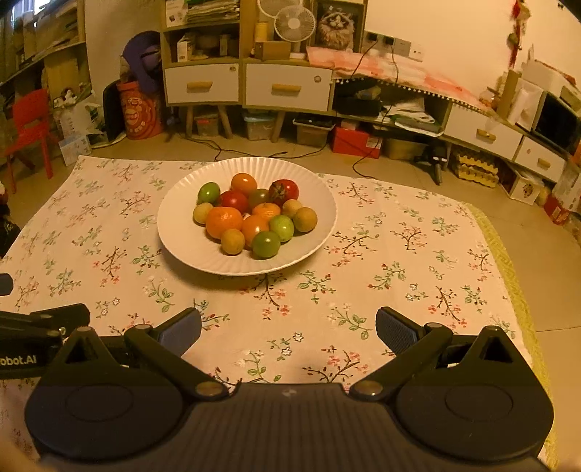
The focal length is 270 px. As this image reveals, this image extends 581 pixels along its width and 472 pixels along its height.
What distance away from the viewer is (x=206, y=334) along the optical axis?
23.7 cm

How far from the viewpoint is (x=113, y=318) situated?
238mm

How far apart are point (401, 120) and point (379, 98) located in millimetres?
134

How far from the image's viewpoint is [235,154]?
1141mm

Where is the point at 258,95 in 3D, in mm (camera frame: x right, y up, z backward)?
(-133, 665, -1047)

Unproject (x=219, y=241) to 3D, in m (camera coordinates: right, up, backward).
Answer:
(-0.079, 0.006, -0.302)

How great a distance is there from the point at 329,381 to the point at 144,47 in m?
1.51

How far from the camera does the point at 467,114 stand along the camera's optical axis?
3.029 ft

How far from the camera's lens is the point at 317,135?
118.9cm

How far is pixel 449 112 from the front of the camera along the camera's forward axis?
94.3 cm

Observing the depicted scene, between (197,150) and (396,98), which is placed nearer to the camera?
(396,98)

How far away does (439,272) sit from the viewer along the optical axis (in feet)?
0.98

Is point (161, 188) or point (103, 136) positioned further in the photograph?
point (103, 136)

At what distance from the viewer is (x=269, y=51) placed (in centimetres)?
90.3

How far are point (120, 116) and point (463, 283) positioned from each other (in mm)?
1669

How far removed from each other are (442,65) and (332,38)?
1.961ft

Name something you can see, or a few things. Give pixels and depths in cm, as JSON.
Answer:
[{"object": "floral tablecloth", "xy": [399, 254], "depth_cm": 31.8}, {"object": "white ribbed plate", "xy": [174, 232], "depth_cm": 28.6}]

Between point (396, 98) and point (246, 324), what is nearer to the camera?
point (246, 324)
